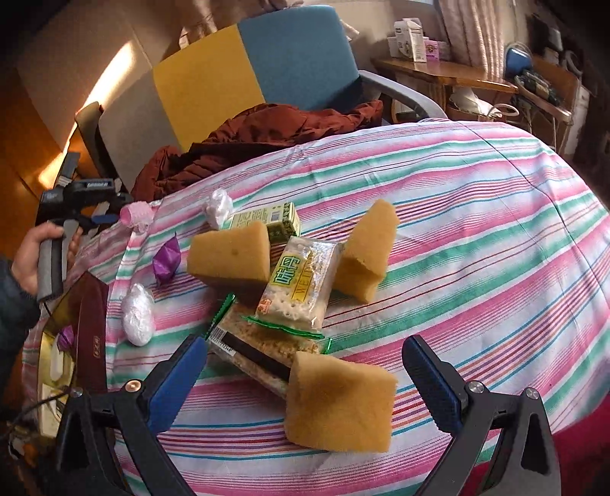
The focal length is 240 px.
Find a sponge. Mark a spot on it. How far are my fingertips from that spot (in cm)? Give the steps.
Where the fingertips would meet: pixel (305, 331), depth: about 12.9 cm
Sponge: pixel (363, 266), depth: about 15.0 cm
Ahead = object depth - fingertip depth = 15.0 - 12.9 = 2.1 cm
Right of the fingertips: about 3.8 cm
Down from the fingertips: about -3.7 cm
Total distance = sqrt(ahead^2 + right^2 + down^2) = sqrt(2.1^2 + 3.8^2 + (-3.7)^2) = 5.7 cm
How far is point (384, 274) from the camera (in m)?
0.149
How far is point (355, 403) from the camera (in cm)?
11.5
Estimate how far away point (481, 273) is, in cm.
17.4
